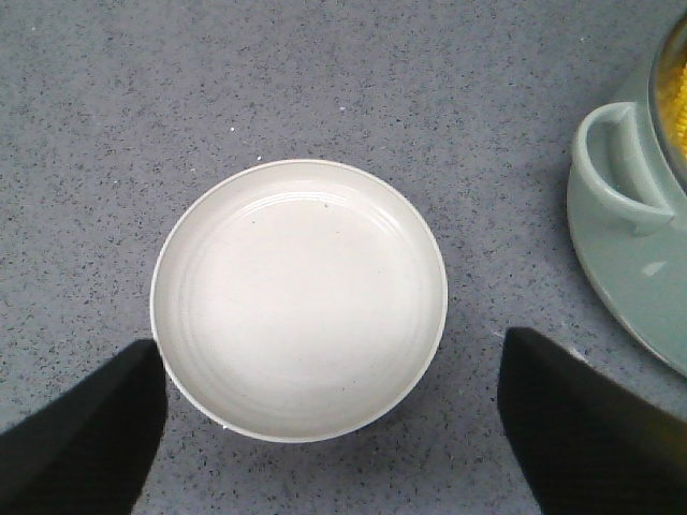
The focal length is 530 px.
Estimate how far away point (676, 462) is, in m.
0.069
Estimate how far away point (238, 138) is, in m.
0.439
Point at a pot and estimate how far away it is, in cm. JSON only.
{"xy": [628, 172], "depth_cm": 29.0}
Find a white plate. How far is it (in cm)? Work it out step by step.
Position in the image: (298, 290)
Opposite edges: (150, 300), (446, 300)
Apparent span = 446 - 150 = 296 px
True span ≈ 19.2 cm
Distance = focal length * true span / apparent span = 530 * 19.2 / 296 = 34.4 cm
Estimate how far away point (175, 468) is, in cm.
33.1
